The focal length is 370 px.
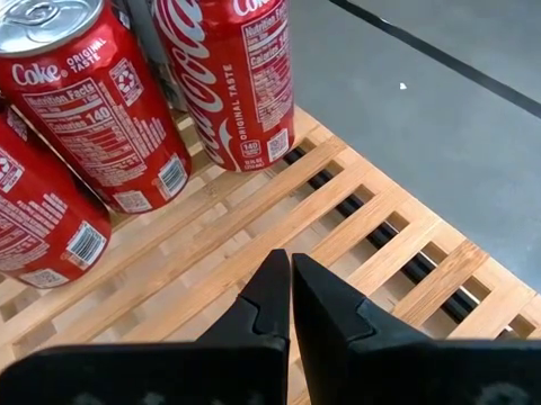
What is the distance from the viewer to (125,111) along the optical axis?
169 mm

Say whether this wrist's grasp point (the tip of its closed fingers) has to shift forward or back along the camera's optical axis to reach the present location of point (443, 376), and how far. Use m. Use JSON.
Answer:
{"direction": "back", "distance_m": 0.074}

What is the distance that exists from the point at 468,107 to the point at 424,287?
1.643m

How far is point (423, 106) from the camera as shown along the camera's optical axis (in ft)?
5.270

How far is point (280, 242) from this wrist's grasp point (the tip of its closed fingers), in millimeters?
110

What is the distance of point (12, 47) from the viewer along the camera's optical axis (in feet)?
0.454

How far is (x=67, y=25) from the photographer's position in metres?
0.143

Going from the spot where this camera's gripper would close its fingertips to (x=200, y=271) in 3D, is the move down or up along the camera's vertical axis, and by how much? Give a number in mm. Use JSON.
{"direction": "down", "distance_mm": 23}

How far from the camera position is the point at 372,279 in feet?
0.666

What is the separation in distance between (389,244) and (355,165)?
5.9cm

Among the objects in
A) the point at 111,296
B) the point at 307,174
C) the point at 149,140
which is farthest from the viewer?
the point at 307,174

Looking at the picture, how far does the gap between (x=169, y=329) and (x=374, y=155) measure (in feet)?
4.576

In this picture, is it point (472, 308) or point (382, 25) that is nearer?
point (472, 308)

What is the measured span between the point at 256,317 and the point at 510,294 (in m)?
0.182

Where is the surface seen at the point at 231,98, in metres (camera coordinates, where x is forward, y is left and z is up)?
(0.185, 0.020, 0.053)

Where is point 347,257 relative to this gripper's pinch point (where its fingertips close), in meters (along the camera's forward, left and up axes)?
(0.108, -0.037, -0.014)

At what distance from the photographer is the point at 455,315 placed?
194 millimetres

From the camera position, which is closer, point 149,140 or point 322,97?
point 149,140

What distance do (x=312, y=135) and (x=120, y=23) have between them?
0.479 feet

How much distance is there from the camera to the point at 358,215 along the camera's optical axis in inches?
8.83

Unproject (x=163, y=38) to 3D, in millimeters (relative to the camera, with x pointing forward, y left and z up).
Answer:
(168, 50, 77)

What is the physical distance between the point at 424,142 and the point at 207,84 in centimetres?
148.7

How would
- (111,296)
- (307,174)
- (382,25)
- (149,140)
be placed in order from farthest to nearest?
(382,25)
(307,174)
(111,296)
(149,140)

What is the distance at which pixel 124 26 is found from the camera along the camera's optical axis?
0.158 metres

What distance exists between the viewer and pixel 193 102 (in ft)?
0.647

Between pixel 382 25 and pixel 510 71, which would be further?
pixel 382 25

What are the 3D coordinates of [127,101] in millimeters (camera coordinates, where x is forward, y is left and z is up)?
(167, 66, 47)
